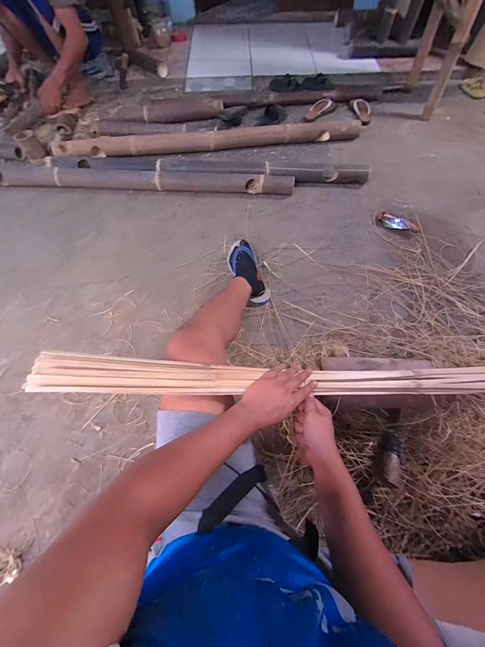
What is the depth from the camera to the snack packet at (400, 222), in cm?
118.6
